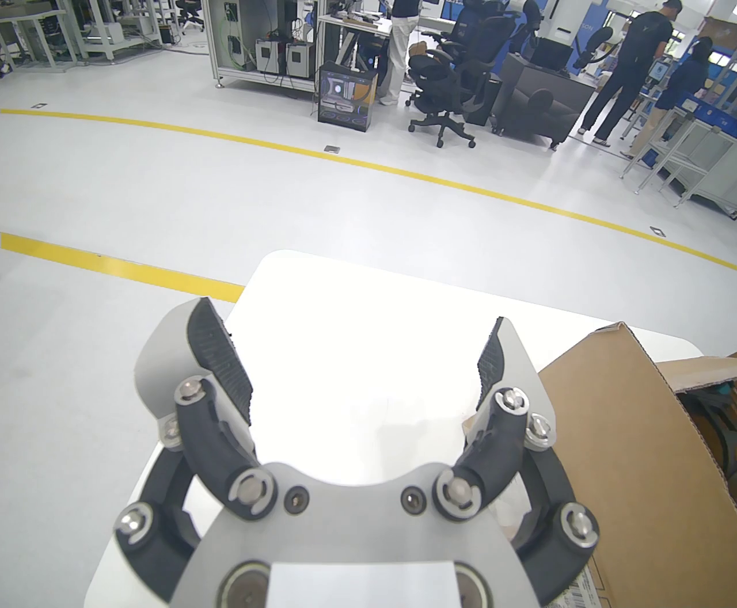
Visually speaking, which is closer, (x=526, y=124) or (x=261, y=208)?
(x=261, y=208)

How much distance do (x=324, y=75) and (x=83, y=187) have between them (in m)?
2.04

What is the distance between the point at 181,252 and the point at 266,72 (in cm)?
249.0

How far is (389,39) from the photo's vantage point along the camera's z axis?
2.75 m

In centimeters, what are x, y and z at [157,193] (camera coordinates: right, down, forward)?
(-121.7, -68.4, 159.8)

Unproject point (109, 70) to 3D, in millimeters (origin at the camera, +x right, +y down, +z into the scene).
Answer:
(-2894, -2738, 2831)

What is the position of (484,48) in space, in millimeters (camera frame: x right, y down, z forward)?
(1003, -2090, 2074)

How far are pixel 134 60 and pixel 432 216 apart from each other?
14.250ft

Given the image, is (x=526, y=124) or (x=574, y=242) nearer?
(x=574, y=242)

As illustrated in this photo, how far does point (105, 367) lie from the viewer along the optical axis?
3.231 feet

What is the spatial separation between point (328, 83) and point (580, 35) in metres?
2.66

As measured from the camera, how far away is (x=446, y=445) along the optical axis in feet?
1.26

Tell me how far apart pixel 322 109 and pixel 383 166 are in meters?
0.92

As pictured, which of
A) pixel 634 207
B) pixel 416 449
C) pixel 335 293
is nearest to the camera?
pixel 416 449

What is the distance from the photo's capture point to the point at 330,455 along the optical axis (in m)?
0.36

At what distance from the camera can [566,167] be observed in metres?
2.75

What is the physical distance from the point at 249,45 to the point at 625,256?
3.86m

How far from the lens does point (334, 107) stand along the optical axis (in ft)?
8.03

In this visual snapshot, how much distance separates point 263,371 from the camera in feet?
1.36

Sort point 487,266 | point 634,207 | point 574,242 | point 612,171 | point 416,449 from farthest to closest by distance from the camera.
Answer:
point 612,171 > point 634,207 > point 574,242 > point 487,266 > point 416,449

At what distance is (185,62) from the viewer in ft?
10.46

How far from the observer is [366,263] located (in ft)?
4.86

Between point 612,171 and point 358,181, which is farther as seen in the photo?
point 612,171
